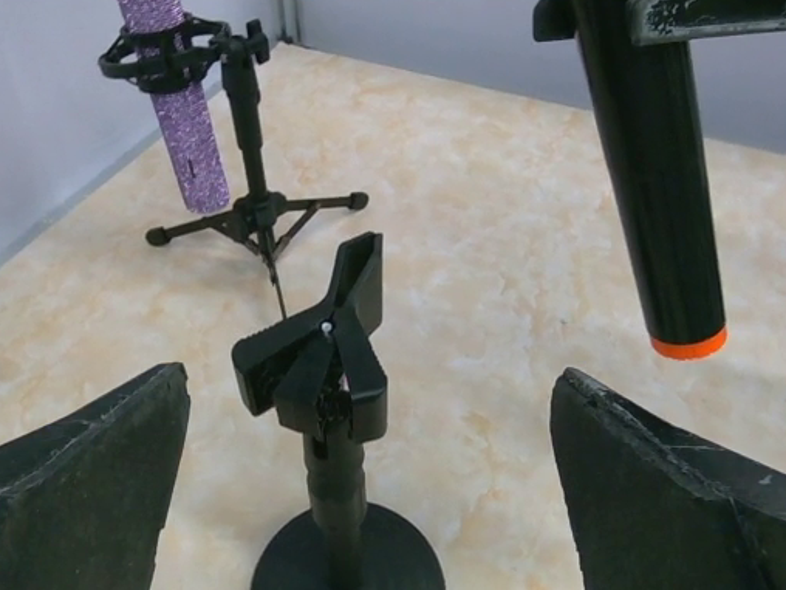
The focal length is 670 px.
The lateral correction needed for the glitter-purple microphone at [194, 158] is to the left.
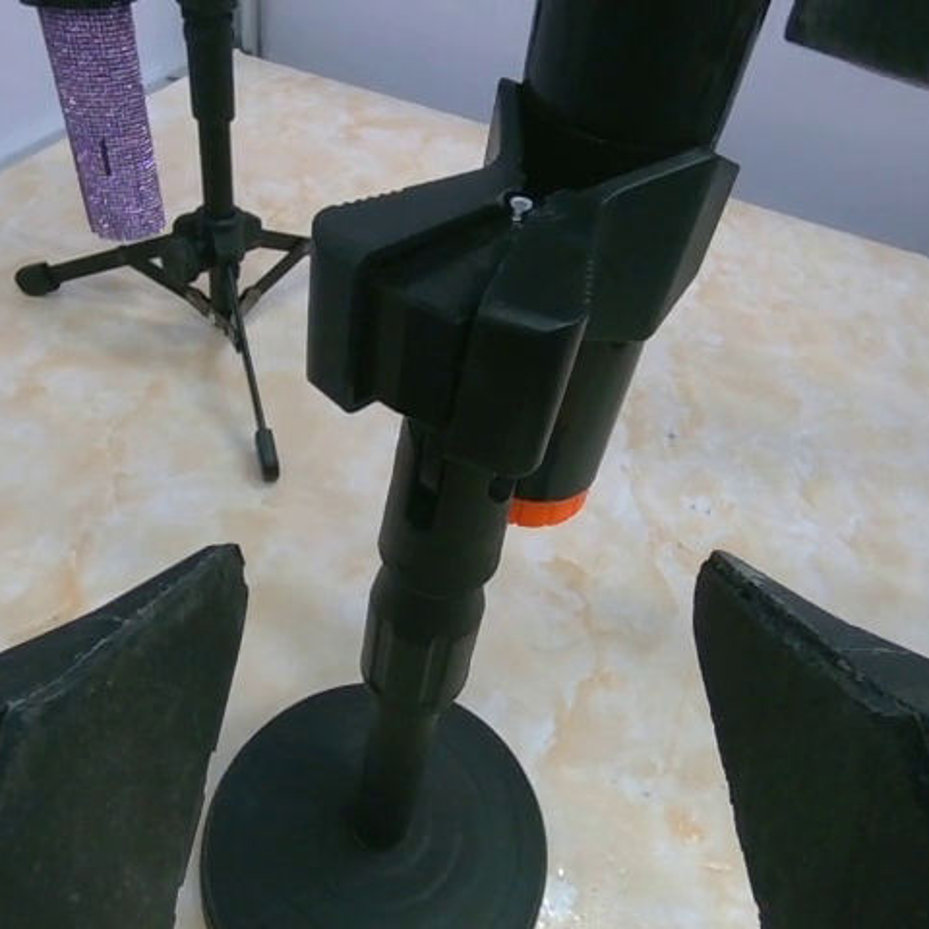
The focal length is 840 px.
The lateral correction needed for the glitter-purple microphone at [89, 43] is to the left.
